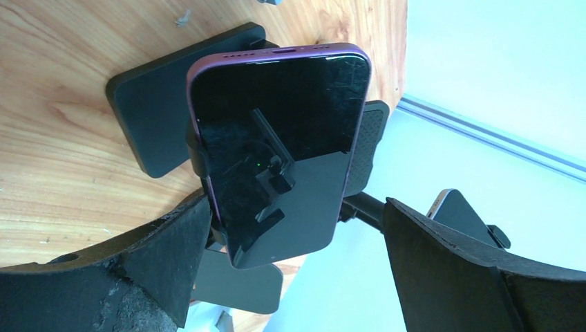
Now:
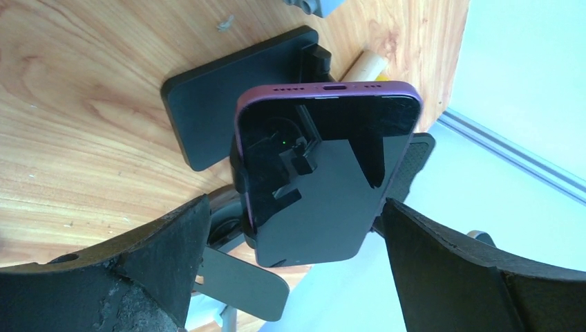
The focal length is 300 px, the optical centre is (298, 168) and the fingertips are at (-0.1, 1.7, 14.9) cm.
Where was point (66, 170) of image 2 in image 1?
[37, 180]
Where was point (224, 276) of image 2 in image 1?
[218, 276]
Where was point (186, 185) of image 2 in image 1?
[164, 189]
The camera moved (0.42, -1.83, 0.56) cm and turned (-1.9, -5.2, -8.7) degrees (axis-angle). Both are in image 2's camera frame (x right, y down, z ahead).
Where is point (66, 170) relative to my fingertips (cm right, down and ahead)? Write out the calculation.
Same point in image 1: (37, 180)
Lens distortion: small
Corrected for the turn = (37, 180) rotated by (1.9, 5.2, 8.7) degrees = (83, 135)
Parallax in y = 135 - 170 = -35 px
Pixels from centre = 135 - 168 = -33 px
Depth = (focal length × move down - pixels from centre × move ahead) / parallax = (300 × (-1.83) - (-33) × 0.56) / (-35) = (-549 - (-18.48)) / (-35) = -530.52 / (-35) = 15.2 cm
Right of the camera = (x - centre x) × depth / focal length = (66 - 298) × 15.2 / 300 = -11.8 cm
Down from the camera = (y - centre y) × depth / focal length = (170 - 168) × 15.2 / 300 = 0.1 cm
Offset = (right, down, depth) - fingertips = (-11.8, 0.1, 15.2) - (-0.1, 1.7, 14.9) = (-11.7, -1.6, 0.3) cm
If I closed now, would that point be between the fingertips? no
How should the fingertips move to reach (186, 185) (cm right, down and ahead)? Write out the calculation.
Same point in image 1: (164, 189)
Lens distortion: small
Corrected for the turn = (164, 189) rotated by (1.9, 5.2, 8.7) degrees = (195, 161)
Parallax in y = 161 - 185 = -24 px
Pixels from centre = 161 - 168 = -7 px
Depth = (focal length × move down - pixels from centre × move ahead) / parallax = (300 × (-1.83) - (-7) × 0.56) / (-24) = (-549 - (-3.92)) / (-24) = -545.08 / (-24) = 22.7 cm
Right of the camera = (x - centre x) × depth / focal length = (186 - 298) × 22.7 / 300 = -8.5 cm
Down from the camera = (y - centre y) × depth / focal length = (185 - 168) × 22.7 / 300 = 1.3 cm
Offset = (right, down, depth) - fingertips = (-8.5, 1.3, 22.7) - (-0.1, 1.7, 14.9) = (-8.4, -0.4, 7.8) cm
If I closed now, would that point be between the fingertips? no
